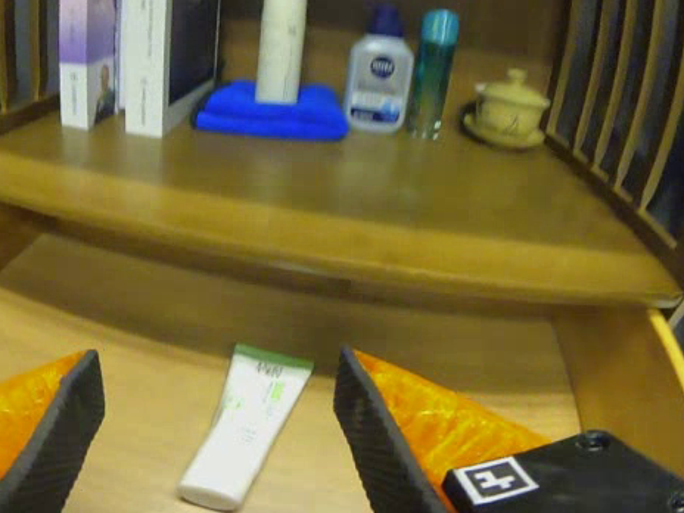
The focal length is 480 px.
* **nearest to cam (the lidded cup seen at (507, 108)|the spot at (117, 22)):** The spot at (117, 22)
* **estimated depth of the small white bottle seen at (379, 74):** 40.1 cm
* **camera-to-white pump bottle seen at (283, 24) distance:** 38.5 cm
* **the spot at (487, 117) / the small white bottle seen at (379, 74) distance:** 12.2 cm
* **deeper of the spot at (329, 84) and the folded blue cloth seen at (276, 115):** The spot at (329, 84)
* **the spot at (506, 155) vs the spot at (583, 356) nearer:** The spot at (583, 356)
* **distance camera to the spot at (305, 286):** 38.9 cm
